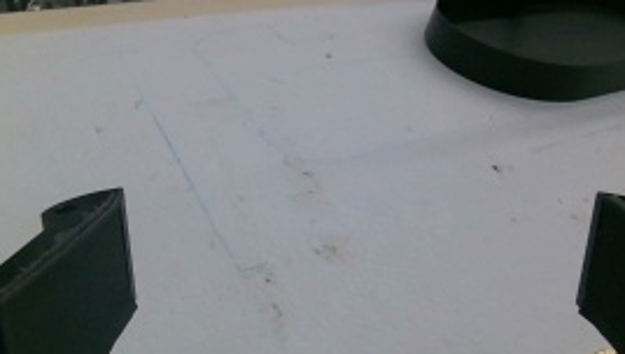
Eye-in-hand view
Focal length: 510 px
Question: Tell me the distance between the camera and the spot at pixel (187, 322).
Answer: 19.8 cm.

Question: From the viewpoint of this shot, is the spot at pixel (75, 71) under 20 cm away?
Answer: No.

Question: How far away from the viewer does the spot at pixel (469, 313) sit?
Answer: 21.9 cm.

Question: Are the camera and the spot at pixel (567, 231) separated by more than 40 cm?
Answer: No.

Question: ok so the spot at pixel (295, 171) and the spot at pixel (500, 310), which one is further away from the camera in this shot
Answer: The spot at pixel (295, 171).

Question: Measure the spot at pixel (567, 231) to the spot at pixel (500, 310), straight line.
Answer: 7.6 cm.

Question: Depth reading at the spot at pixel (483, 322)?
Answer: 21.6 cm.

